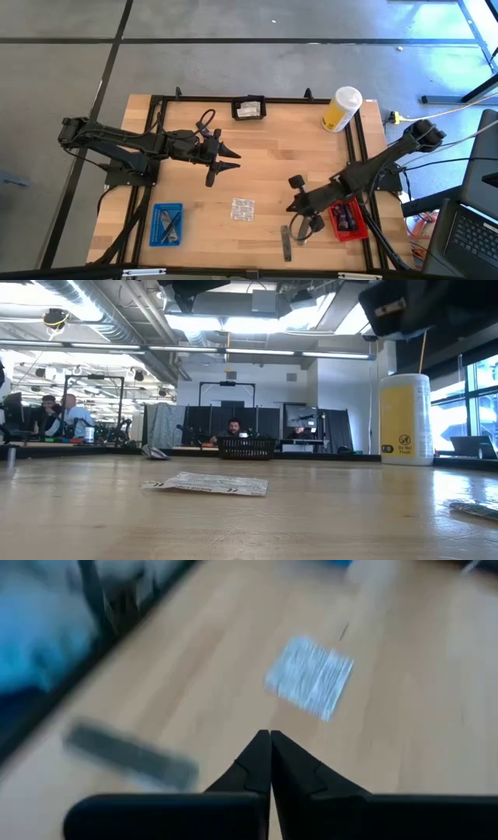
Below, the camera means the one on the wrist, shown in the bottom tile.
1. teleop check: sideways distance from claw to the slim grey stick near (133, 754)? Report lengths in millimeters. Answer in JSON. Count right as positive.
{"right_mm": -116}
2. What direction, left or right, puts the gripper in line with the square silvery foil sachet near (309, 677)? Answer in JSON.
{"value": "right"}
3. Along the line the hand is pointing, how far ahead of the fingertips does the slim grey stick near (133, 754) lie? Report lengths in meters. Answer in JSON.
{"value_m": 0.104}
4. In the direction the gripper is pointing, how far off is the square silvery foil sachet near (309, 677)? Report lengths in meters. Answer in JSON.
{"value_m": 0.193}
